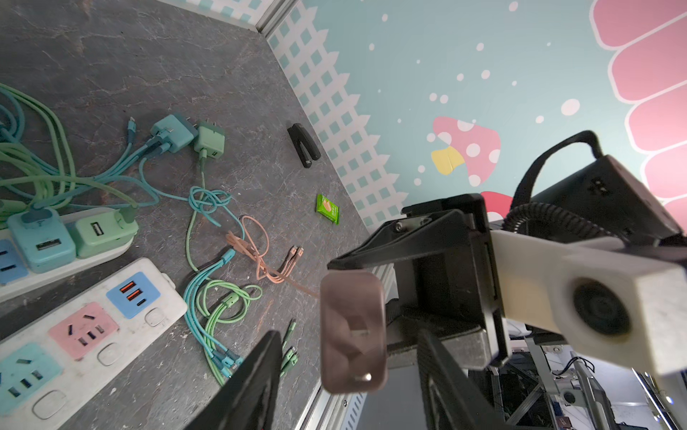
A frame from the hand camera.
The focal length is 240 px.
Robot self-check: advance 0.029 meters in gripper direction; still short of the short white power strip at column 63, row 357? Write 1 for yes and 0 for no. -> 1
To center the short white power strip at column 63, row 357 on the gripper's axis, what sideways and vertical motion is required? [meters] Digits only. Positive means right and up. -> (-0.241, -0.110)
